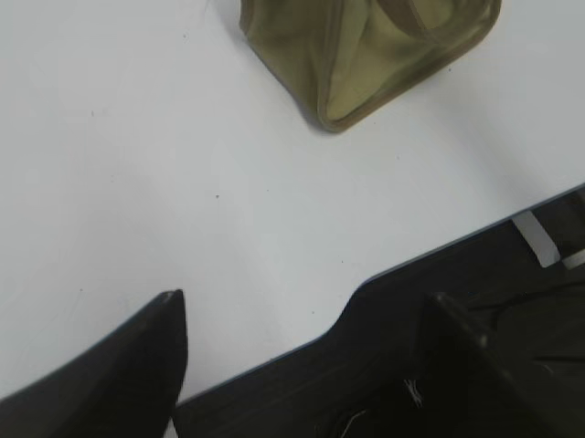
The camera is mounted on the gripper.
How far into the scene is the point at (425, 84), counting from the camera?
43.1 centimetres.

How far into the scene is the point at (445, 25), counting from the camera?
40.3 centimetres.

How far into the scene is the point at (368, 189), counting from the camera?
38.2 centimetres.

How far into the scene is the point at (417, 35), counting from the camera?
37.5 centimetres.

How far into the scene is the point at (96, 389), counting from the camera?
7.4 centimetres.

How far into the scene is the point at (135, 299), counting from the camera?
33.7 centimetres.

